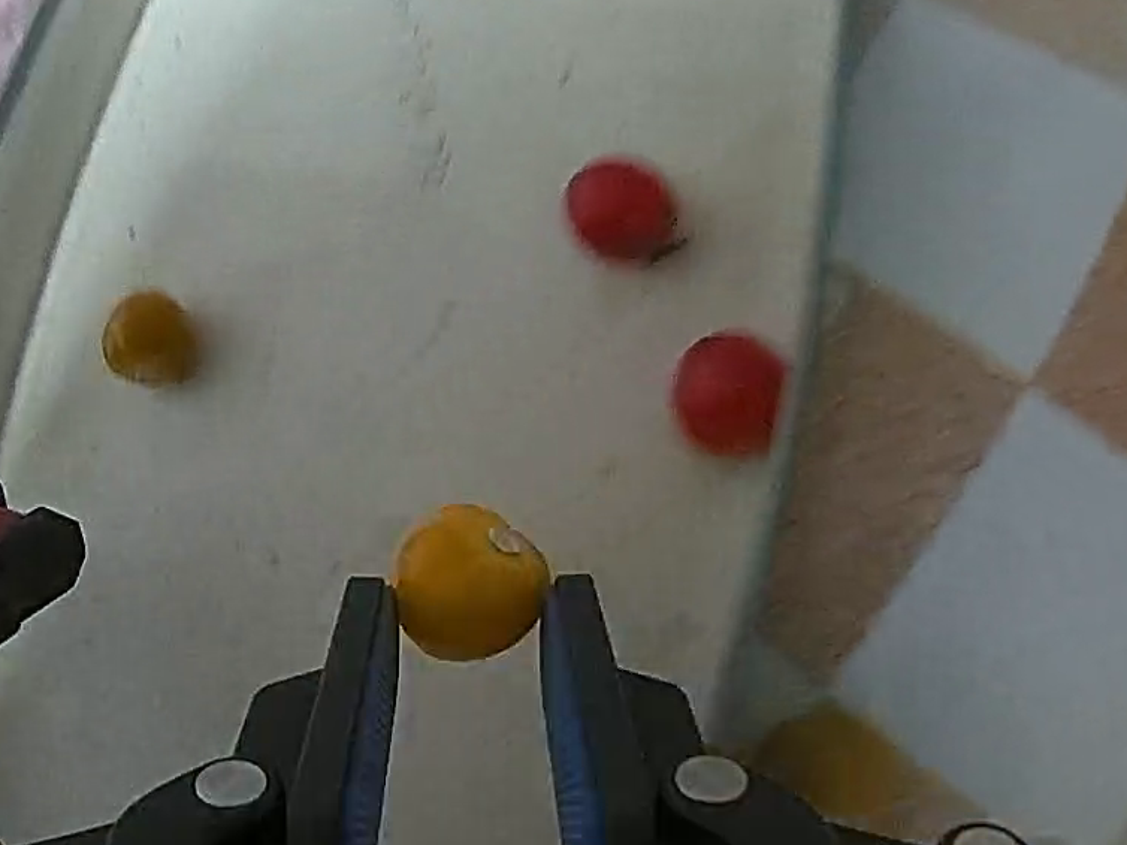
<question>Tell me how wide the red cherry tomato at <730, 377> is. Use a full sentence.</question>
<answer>The red cherry tomato at <730, 377> has a width of 1.9 cm.</answer>
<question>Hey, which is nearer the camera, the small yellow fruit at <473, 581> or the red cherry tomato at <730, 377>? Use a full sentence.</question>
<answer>Comparing the small yellow fruit at <473, 581> with the red cherry tomato at <730, 377>, the nearer to the camera is the small yellow fruit.</answer>
